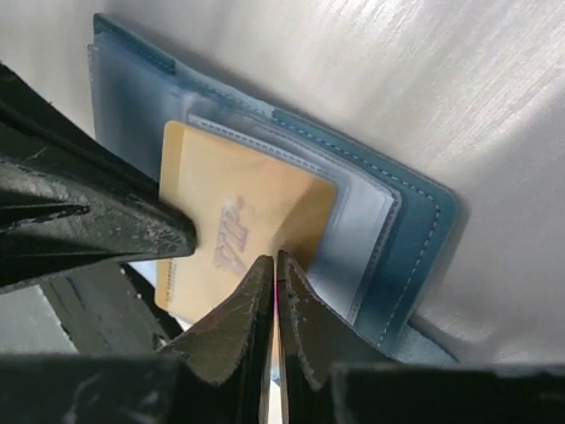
Q1. Quick one: the spot at pixel (193, 17) nearer the lens than the spot at pixel (315, 197)? Yes or no?
A1. No

Q2. Quick one: the spot at pixel (529, 101) nearer the lens than the spot at pixel (258, 161)? Yes or no?
A2. Yes

Q3. Quick one: the spot at pixel (499, 333) nearer the lens than the spot at pixel (4, 271)? Yes or no?
A3. Yes

Q4. Tell me how far into the scene the spot at pixel (297, 83) sits, measured from the camera. Use mm.
A4. 134

Q5. Distance of the spot at pixel (297, 83) relative to the spot at pixel (193, 17) in mm?
A5. 48

Q6. How far is the spot at pixel (499, 333) located from the spot at pixel (4, 271) in mm?
A6. 156

